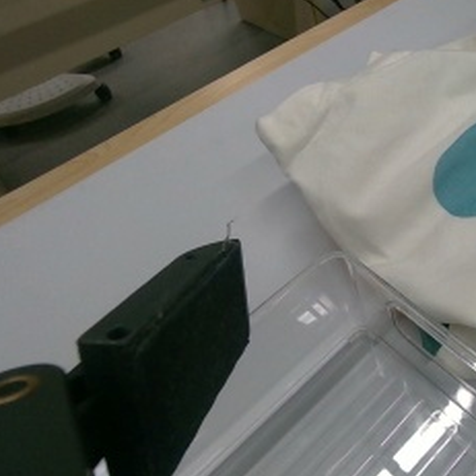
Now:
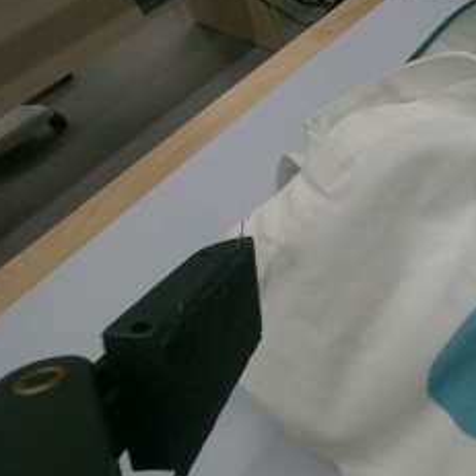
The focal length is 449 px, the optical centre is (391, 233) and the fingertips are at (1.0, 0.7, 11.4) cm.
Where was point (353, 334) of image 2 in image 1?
[384, 148]
